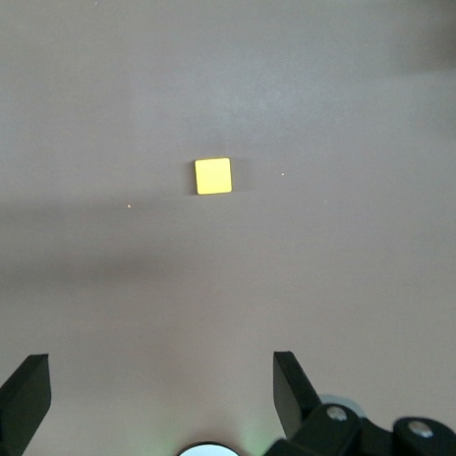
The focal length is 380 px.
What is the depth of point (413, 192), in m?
0.59
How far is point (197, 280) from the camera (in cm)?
63.0
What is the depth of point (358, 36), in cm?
54.5
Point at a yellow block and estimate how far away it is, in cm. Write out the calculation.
Location: (211, 171)
Edge pixels: (212, 159), (214, 193)
Span in pixels = sqrt((214 - 212)^2 + (193 - 159)^2) = 34 px
True span: about 4.8 cm
Distance = focal length * true span / span in pixels = 380 * 4.8 / 34 = 53.6 cm
